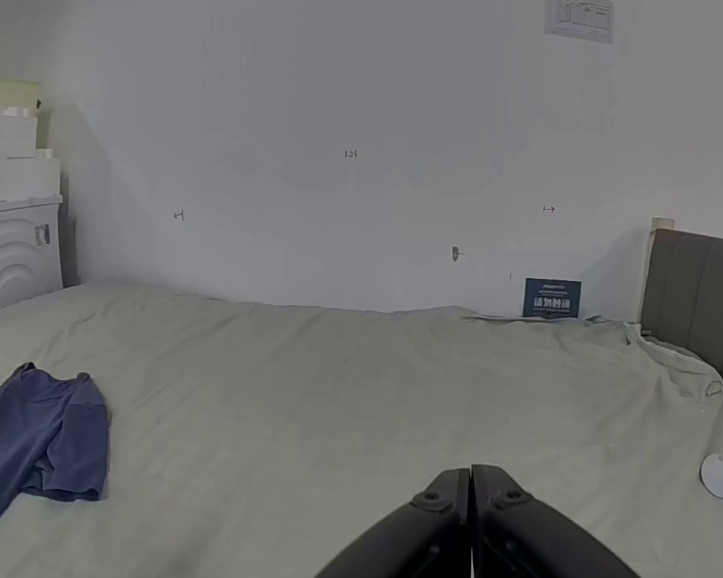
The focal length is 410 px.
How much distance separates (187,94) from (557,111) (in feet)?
4.088

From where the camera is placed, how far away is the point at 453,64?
43.34 inches

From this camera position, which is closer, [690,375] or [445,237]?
[690,375]

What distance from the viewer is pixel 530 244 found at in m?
1.146

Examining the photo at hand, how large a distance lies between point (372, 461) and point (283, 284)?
92.4cm

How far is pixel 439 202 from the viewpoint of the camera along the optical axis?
1.192m

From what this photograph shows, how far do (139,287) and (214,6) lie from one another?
3.363 ft

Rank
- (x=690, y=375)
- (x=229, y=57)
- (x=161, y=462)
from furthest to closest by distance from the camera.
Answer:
(x=229, y=57) > (x=690, y=375) > (x=161, y=462)

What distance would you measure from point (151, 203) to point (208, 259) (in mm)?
334

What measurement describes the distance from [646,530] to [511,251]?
942 mm

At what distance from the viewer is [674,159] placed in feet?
3.180

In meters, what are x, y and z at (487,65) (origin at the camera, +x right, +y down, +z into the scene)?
(0.337, -0.671, 1.076)

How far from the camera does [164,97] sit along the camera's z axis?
135.9cm

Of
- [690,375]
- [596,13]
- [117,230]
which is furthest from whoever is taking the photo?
[117,230]

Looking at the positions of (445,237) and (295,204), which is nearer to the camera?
(445,237)

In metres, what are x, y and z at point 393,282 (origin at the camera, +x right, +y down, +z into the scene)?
(0.096, -0.021, 1.269)

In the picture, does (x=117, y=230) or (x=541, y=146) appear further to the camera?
(x=117, y=230)

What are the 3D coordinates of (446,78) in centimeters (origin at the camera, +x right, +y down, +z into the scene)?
(22.2, -62.9, 111.6)

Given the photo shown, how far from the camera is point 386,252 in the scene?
4.126ft

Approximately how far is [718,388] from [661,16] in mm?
1171

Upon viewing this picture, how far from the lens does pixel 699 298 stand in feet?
2.199

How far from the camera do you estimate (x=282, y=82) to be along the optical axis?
1.241 meters

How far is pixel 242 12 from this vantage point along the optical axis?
1.228 meters
